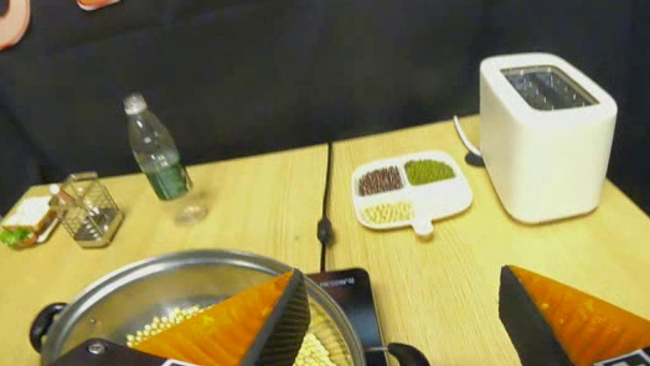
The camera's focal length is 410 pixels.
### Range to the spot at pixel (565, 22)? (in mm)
613 millimeters.

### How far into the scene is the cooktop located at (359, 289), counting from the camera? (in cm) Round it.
36 centimeters.

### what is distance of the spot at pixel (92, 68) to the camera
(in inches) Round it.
27 inches.

